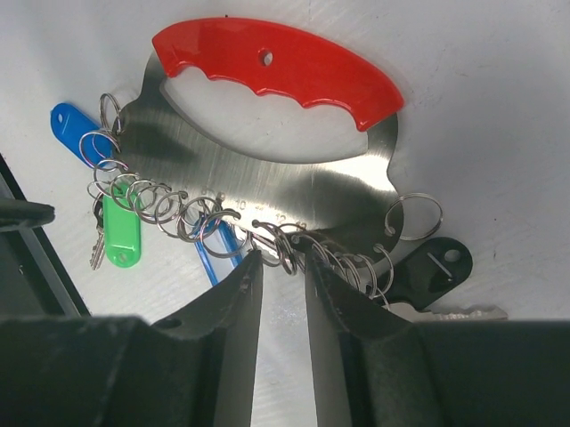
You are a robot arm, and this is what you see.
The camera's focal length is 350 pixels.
Which has the lower depth value, the surface at x=476, y=84 or the surface at x=96, y=291? Answer: The surface at x=476, y=84 is nearer.
How far from the camera would you say the surface at x=457, y=69 is, in inches? A rough figure will do. Answer: 5 in.
depth of the surface at x=299, y=262
I need it in inches. A rough figure will do. Answer: About 6 in.
From this vantage point, how far off is the surface at x=512, y=267, in inches? A rough figure will do. Answer: I'd estimate 5 in.
